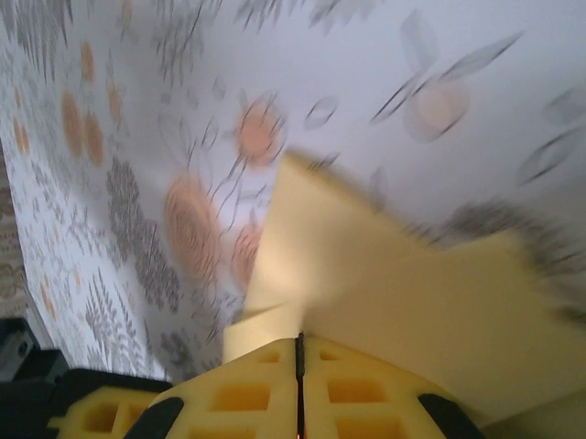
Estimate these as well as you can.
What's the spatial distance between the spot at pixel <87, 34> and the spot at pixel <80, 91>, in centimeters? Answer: around 3.6 cm
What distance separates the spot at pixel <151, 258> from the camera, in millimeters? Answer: around 164 mm
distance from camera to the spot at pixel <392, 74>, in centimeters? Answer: around 6.5 cm
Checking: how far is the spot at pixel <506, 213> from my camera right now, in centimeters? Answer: around 5.5 cm
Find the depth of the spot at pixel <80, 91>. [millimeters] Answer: around 196 mm
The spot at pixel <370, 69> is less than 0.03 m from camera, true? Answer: no
